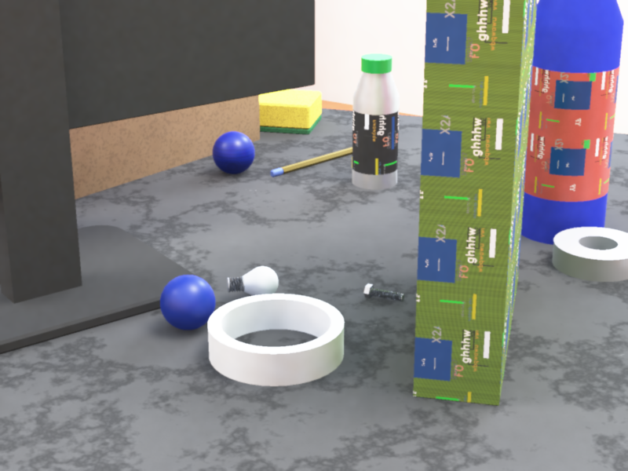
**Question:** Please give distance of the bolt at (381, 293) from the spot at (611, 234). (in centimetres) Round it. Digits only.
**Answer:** 21

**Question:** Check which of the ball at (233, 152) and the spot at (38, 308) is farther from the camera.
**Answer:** ball at (233, 152)

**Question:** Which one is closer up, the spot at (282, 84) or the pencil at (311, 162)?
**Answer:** spot at (282, 84)

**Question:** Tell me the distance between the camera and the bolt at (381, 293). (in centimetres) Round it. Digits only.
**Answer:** 88

